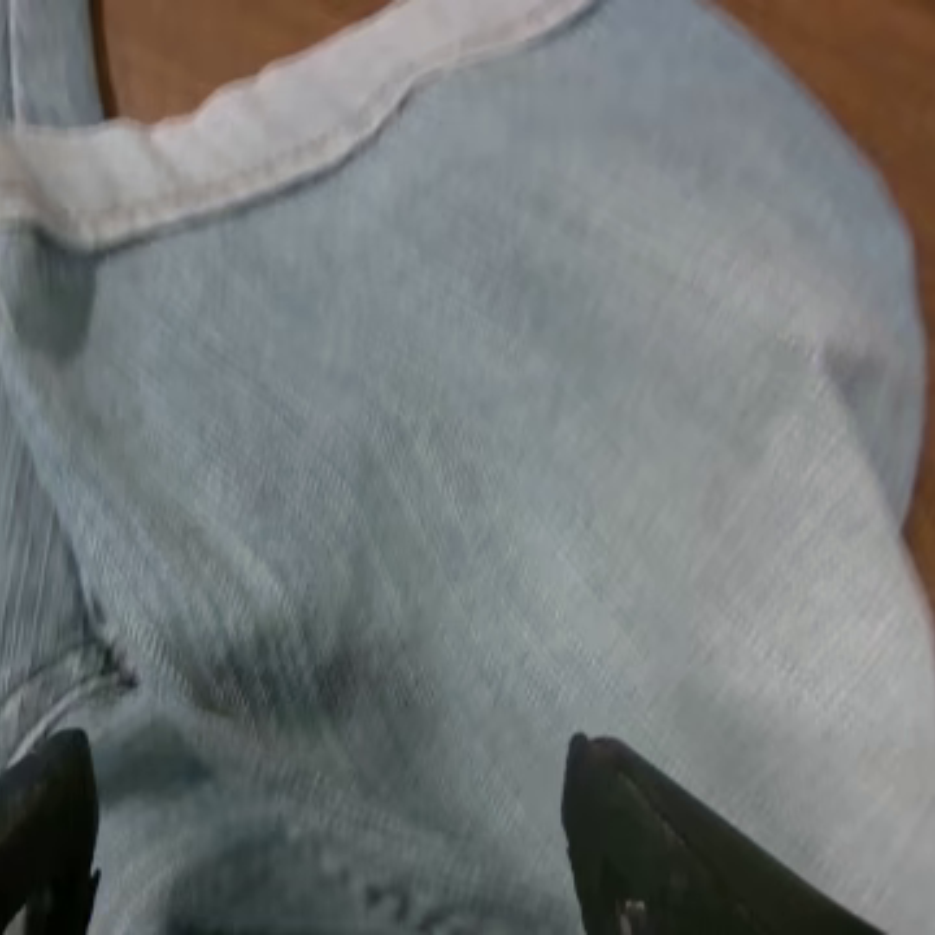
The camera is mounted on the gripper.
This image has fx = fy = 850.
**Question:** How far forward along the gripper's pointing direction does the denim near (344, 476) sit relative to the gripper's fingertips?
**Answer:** About 7.9 centimetres

